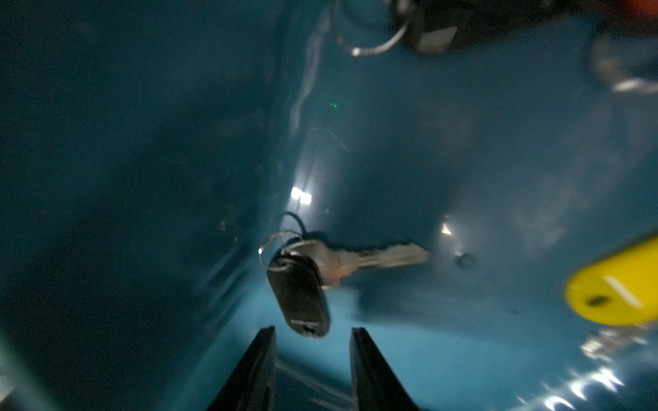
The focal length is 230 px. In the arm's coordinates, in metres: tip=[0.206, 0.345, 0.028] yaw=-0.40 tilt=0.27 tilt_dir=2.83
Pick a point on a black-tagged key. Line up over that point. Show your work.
Black-tagged key: pixel (299, 296)
Going straight down, the gripper lands at: (325, 322)
Error right in the picture ≈ -0.011 m
Error up in the picture ≈ 0.013 m
Picture right, in the arm's axes = (cos(yaw), sin(yaw)) = (cos(-0.40), sin(-0.40)) = (0.921, -0.389)
Picture up, in the arm's axes = (-sin(yaw), cos(yaw)) = (0.389, 0.921)
Move = error right · picture right + error up · picture up = -0.011 · (0.921, -0.389) + 0.013 · (0.389, 0.921) = (-0.005, 0.016) m
Target = tip + move = (0.206, 0.345) + (-0.005, 0.016) = (0.201, 0.361) m
Distance to move = √((-0.005)² + 0.016²) = 0.017 m
Lined up before the move (within 0.02 m)? 0.017 < 0.02, so yes
